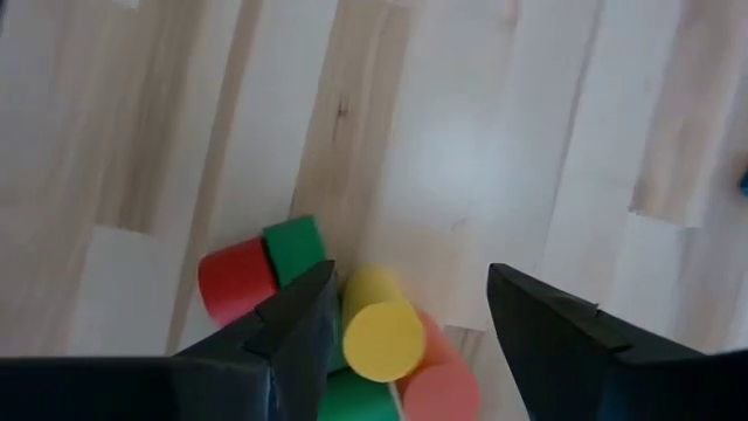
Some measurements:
1. Sideways, where's the yellow wooden cylinder at <386, 333> compared to the fingertips? (Unit: meters) Return JSON. Positive means left.
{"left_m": 0.008}
2. After going 0.059 m forward, am I still short of the green block at <357, 399>? Return JSON.
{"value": false}
3. Is my end effector aligned on the green block at <357, 399> inside 0.05 m? Return JSON.
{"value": false}
4. I'd like to know the vertical offset, gripper frame, from my fingers' line to the yellow wooden cylinder at <386, 333>. (Unit: meters) Return JSON. Positive means up.
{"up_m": -0.033}
5. Need the left-right offset of the red cylinder at <235, 273> wrt the fingertips. (Unit: meters) Return JSON. Count left as positive.
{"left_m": 0.074}
